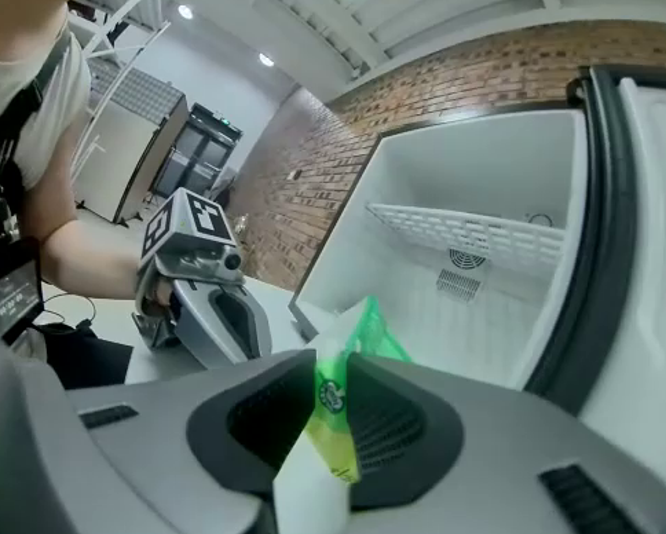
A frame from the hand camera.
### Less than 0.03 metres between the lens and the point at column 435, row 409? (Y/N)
N

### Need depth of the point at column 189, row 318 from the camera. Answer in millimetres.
147 millimetres

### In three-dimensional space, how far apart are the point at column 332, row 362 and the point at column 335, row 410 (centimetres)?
2.8 centimetres

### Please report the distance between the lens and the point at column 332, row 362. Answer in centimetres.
10.6 centimetres

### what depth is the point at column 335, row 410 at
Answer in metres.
0.104 metres

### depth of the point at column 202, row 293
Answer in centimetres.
16.3 centimetres

